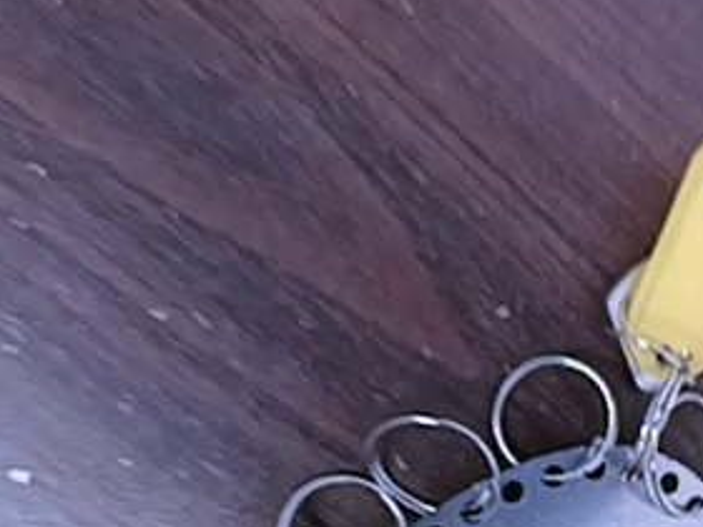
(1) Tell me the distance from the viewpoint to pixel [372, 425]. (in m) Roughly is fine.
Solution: About 0.15 m from the camera.
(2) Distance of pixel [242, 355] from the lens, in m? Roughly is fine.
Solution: Depth: 0.15 m.
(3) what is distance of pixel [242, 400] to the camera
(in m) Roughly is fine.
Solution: Depth: 0.15 m.
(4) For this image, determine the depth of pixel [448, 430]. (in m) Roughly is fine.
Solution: The depth is 0.15 m.
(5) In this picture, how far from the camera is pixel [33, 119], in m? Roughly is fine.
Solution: 0.15 m from the camera.
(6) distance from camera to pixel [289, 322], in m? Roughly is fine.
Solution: The camera is 0.15 m from pixel [289, 322].
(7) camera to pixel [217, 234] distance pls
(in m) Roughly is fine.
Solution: Maybe 0.15 m.
